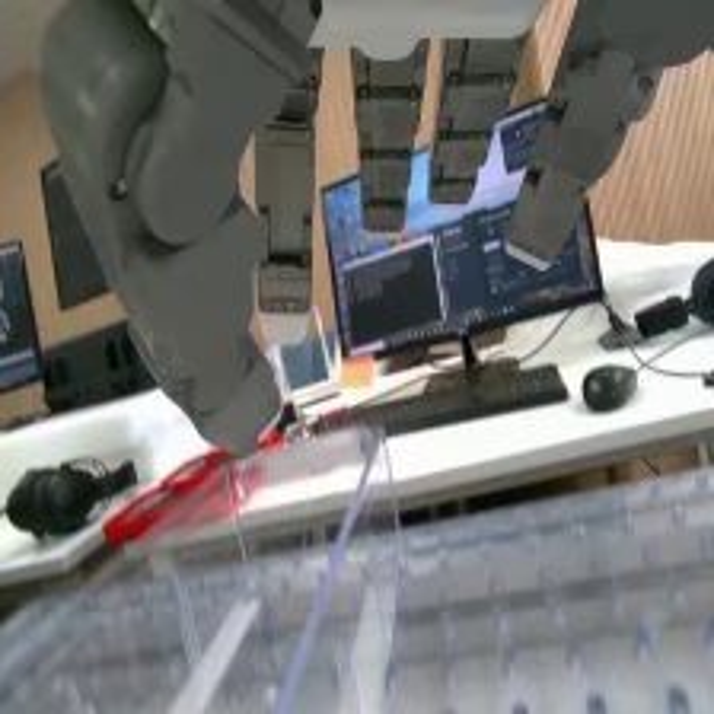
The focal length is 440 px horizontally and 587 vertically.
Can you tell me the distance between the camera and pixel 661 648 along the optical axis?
0.514ft

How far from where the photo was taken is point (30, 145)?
9.907 ft

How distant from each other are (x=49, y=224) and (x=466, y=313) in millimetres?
1209

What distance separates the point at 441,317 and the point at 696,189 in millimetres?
1991

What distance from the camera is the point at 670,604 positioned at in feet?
0.565

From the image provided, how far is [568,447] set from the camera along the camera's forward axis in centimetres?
52.7

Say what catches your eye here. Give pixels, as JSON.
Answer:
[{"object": "clear container", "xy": [333, 533]}]

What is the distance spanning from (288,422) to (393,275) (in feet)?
1.086

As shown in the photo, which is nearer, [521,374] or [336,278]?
[521,374]

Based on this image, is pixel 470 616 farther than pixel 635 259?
No

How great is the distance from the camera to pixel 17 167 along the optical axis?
3.062m

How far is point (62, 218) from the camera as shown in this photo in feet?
4.081

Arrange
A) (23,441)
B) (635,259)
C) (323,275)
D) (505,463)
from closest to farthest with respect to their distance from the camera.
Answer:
(505,463), (635,259), (23,441), (323,275)

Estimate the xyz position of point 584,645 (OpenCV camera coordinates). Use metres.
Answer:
(0.085, 0.083, 0.165)

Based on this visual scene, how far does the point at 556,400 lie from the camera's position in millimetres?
662

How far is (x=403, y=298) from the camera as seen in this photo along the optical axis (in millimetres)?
941

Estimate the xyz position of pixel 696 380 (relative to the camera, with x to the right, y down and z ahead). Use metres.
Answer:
(0.452, 0.026, 0.585)

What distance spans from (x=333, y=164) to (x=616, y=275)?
2071 mm
